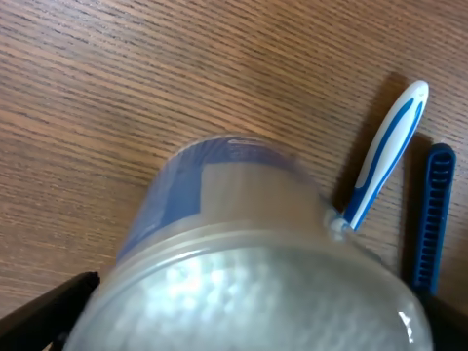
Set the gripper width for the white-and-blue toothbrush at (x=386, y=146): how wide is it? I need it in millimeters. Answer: 13 millimeters
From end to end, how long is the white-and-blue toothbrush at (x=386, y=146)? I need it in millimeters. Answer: 66 millimeters
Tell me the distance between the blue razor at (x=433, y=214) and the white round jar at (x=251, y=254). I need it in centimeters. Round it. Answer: 12 centimeters
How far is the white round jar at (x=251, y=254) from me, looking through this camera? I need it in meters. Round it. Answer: 0.06 meters
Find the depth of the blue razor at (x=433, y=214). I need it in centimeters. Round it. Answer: 15 centimeters
